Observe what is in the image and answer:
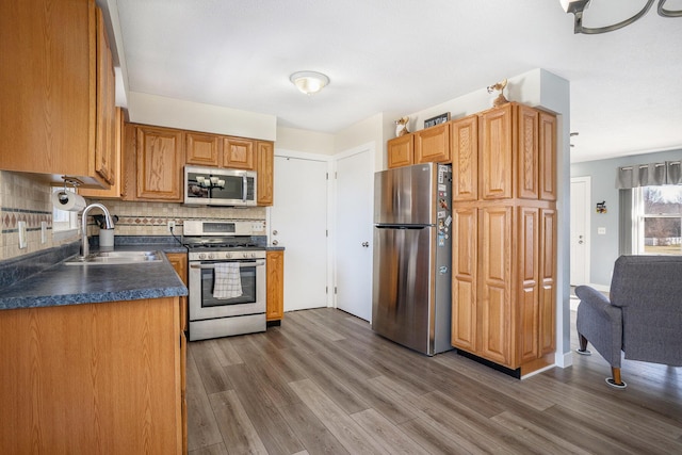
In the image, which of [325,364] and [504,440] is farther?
[325,364]

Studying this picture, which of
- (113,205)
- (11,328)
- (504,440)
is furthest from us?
(113,205)

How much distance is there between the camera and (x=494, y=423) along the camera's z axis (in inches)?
81.0

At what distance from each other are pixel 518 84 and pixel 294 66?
1875 mm

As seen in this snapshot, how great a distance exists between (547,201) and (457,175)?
0.75m

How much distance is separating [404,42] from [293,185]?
256 cm

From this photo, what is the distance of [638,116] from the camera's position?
398cm

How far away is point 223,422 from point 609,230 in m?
6.94

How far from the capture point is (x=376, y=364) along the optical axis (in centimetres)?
291

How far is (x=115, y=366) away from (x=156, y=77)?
8.90ft

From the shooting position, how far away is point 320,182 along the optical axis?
4809 millimetres

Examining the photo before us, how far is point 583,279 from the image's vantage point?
21.6ft

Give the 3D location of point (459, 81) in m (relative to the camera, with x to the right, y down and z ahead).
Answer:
(1.04, -1.28, 3.05)

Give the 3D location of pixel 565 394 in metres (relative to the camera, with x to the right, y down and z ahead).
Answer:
(1.57, 1.17, 2.44)

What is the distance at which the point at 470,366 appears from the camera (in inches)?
115

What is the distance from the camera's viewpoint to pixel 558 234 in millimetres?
2961

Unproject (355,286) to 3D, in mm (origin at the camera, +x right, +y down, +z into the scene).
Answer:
(182, 742, 4406)

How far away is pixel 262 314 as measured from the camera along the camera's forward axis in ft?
12.3

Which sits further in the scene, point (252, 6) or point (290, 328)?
point (290, 328)

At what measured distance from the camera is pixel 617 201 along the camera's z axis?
6.09 m

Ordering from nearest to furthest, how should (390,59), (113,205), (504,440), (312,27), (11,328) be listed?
(11,328) < (504,440) < (312,27) < (390,59) < (113,205)

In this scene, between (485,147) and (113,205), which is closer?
(485,147)

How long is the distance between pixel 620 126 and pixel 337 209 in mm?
3710
